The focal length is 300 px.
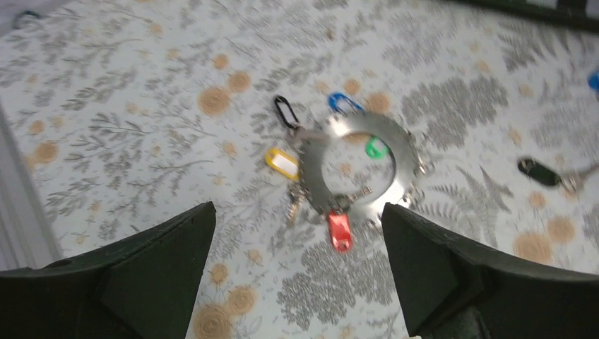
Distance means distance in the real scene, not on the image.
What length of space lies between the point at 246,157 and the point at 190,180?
7.2 centimetres

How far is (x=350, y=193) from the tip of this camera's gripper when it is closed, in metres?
0.214

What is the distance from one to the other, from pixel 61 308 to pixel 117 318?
0.020m

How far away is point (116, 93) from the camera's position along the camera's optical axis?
39.2cm

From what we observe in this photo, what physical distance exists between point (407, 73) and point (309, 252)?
0.250 m

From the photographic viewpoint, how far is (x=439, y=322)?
8.8 centimetres

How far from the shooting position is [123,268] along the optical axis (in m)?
0.075

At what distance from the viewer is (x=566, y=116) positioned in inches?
14.22

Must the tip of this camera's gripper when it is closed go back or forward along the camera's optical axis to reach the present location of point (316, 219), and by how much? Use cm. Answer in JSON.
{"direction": "forward", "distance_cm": 20.1}

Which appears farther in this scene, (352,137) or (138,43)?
(138,43)

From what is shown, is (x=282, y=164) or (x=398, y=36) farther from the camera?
(x=398, y=36)

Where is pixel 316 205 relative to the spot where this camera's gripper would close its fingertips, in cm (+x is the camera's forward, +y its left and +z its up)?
(20.2, -2.0, -2.0)

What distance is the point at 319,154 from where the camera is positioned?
36.3 centimetres

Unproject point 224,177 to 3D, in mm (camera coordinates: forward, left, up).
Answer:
(365, 92, -6)

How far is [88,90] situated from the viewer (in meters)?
0.395

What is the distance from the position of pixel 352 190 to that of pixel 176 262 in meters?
0.270

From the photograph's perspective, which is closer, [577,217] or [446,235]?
[446,235]

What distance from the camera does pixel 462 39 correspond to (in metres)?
0.386

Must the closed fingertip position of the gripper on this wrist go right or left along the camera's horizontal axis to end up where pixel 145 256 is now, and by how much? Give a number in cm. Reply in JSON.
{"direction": "left", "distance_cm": 4.2}

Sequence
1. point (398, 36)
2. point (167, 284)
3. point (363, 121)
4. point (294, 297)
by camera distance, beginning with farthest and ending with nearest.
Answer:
point (398, 36)
point (363, 121)
point (294, 297)
point (167, 284)

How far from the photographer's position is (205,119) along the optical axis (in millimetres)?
380

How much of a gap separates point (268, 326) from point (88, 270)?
303 millimetres

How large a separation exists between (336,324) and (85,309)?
310mm

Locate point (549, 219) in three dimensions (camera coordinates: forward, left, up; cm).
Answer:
(33.9, -28.2, -5.3)

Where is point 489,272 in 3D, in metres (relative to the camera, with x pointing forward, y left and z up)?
(0.068, -0.043, -0.022)

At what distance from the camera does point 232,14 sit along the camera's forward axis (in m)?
0.408

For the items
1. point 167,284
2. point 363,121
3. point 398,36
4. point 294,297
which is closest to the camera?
point 167,284
